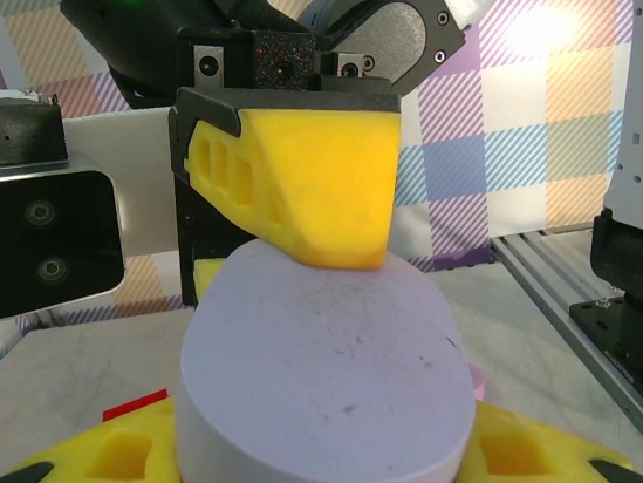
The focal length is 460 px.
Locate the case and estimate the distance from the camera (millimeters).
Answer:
[321,380], 56 millimeters

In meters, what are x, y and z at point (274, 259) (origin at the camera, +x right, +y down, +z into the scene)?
(-0.008, 0.003, 0.079)

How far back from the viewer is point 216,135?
0.101m

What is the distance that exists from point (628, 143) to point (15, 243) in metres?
0.392

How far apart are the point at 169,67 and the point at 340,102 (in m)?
0.122

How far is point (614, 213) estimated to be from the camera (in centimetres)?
36.9

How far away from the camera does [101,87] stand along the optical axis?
2.065ft

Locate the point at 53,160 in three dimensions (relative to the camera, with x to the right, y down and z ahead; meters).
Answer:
(-0.079, -0.024, 0.133)

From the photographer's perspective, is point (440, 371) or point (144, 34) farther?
point (144, 34)

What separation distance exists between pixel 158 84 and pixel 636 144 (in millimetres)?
335

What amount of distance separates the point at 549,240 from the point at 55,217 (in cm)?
67.8

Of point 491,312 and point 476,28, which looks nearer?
point 491,312

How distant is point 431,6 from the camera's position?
21.1 centimetres

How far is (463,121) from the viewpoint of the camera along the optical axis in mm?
653

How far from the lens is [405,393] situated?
56 mm

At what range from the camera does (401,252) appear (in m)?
0.727

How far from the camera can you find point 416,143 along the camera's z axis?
2.177 ft
